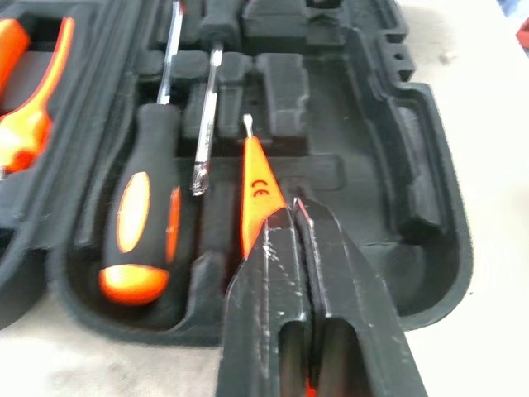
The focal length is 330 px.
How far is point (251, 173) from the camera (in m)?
0.11
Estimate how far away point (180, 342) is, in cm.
9.1
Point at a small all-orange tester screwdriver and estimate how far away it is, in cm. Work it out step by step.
Location: (257, 189)
Edges: (242, 186), (279, 188)
Size in pixels = √((279 - 242)² + (188 - 186)²) = 37 px
Real size ≈ 1.2 cm
Distance from the camera = focal length · real size / size in pixels = 330 · 1.2 / 37 = 10.7 cm
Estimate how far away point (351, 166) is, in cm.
13.9
